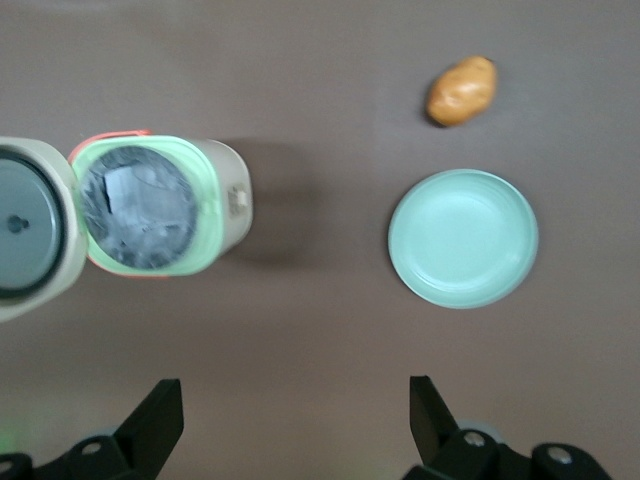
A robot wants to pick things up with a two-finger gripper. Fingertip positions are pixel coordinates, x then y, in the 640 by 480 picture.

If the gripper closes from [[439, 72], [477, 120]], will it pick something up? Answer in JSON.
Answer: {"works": true}

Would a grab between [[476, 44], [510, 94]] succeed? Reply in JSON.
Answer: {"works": false, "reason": "slips"}

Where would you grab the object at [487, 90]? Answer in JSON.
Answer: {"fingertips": [[442, 66], [477, 122]]}

